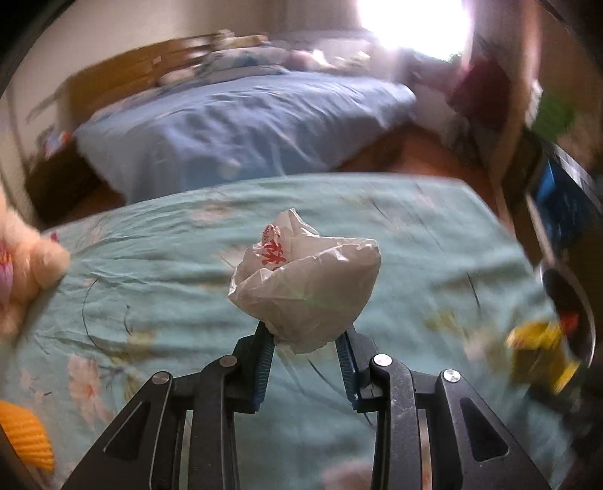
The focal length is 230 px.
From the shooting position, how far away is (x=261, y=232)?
0.185 metres

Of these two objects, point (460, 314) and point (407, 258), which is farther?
point (407, 258)

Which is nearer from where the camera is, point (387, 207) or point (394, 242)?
point (394, 242)

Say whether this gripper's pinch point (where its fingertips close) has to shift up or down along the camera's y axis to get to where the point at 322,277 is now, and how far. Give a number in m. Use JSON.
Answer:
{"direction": "up", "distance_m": 0.029}

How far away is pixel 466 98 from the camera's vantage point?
1204 millimetres

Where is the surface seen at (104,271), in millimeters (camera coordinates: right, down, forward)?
(-180, 11, 151)

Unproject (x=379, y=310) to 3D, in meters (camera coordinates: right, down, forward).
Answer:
(0.049, 0.033, 0.144)

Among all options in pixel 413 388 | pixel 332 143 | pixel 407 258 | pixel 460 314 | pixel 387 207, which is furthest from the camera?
pixel 332 143

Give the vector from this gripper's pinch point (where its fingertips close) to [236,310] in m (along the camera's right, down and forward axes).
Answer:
(-0.043, -0.002, 0.010)

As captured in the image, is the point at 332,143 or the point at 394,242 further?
the point at 332,143

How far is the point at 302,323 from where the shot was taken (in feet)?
0.276

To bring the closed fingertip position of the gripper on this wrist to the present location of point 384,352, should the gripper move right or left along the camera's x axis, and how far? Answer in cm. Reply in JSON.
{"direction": "right", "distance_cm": 4.7}

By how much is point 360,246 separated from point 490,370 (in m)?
0.141

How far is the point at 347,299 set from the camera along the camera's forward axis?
8.1cm

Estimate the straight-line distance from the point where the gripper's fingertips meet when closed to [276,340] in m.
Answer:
0.038

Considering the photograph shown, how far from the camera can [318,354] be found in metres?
0.124

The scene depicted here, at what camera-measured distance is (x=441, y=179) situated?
0.265 meters

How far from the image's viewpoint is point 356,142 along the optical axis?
63.8 cm

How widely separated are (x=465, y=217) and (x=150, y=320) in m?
0.313

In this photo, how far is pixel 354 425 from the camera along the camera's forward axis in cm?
9.7

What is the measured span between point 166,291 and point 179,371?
2.37 inches

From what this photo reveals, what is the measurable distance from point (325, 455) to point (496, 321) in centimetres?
15.9

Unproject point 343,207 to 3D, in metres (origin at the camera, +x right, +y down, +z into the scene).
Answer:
(0.036, -0.047, 0.209)

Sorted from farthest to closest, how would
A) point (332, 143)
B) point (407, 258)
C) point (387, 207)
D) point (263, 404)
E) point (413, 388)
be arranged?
1. point (332, 143)
2. point (387, 207)
3. point (407, 258)
4. point (263, 404)
5. point (413, 388)

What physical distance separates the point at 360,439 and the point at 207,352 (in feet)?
0.324

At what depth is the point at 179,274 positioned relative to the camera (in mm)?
155

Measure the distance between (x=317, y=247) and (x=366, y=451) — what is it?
0.108 metres
